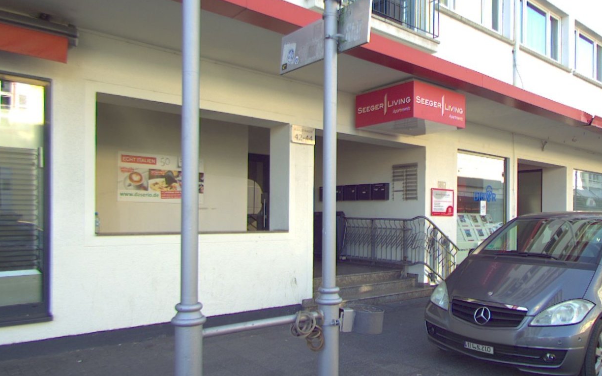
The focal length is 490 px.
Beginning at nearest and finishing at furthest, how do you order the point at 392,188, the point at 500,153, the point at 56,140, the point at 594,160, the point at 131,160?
the point at 56,140
the point at 131,160
the point at 392,188
the point at 500,153
the point at 594,160

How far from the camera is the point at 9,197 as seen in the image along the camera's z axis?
524 cm

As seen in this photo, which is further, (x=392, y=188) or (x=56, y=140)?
(x=392, y=188)

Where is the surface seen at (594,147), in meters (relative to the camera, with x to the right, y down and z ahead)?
(8.38, -1.14, 13.20)

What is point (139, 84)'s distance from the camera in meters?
5.87

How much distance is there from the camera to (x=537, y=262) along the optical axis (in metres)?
4.52

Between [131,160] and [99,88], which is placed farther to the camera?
[131,160]

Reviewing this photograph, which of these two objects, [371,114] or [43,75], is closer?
[43,75]

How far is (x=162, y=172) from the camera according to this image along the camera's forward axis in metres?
8.09

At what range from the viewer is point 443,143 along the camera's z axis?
9174mm

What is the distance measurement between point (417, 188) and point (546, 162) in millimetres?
5510

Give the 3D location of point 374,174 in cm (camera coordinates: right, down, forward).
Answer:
(153, -26, 1000)

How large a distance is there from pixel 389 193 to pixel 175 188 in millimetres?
3999

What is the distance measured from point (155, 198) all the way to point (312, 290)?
2.88 m

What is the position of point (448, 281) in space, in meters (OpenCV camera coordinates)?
(1.60, 0.97, 5.11)

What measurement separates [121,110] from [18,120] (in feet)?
8.09

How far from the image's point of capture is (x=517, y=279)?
14.3ft

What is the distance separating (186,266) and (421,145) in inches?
193

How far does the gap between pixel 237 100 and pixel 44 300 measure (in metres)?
3.14

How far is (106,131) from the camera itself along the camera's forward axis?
7633 mm

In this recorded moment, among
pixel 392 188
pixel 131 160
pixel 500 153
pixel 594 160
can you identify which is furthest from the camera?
pixel 594 160

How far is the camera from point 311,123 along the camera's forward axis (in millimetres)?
7320

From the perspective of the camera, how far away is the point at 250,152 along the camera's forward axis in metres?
10.9
